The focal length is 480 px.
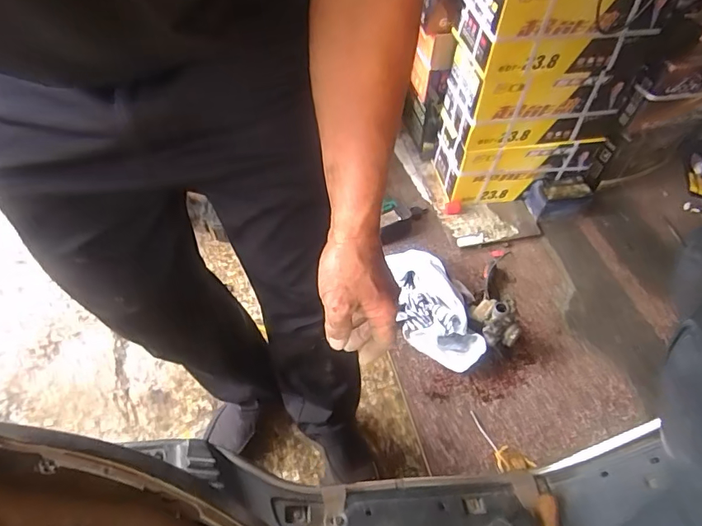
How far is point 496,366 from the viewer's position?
3.494ft

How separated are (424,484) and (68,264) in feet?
1.900

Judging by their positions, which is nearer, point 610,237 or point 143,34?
point 143,34

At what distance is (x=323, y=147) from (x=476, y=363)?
0.768 m

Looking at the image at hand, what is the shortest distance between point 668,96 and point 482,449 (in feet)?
3.022

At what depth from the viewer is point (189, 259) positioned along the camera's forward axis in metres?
0.650

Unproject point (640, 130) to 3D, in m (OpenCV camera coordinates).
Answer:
(0.744, -0.339, 1.180)

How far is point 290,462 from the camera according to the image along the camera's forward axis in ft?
3.088

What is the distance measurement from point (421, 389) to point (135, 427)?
1.915 ft

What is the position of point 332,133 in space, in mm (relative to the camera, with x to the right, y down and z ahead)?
(-15, -110, 403)

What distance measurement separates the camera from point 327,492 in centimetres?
68.6

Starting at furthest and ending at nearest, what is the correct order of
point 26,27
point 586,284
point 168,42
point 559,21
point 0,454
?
point 586,284 → point 559,21 → point 0,454 → point 168,42 → point 26,27

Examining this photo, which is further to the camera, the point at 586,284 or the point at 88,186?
the point at 586,284

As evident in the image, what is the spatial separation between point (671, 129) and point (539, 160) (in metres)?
0.460

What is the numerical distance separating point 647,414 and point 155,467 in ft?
3.170

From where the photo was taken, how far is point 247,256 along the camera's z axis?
621mm

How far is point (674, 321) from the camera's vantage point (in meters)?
1.130

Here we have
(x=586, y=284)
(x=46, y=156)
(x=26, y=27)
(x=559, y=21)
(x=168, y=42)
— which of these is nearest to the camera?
(x=26, y=27)

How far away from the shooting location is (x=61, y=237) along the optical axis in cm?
51.6

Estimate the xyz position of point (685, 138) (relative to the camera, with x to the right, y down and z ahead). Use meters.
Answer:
(0.998, -0.369, 1.362)

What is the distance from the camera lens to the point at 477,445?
960mm

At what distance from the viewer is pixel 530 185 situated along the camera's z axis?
126.9cm
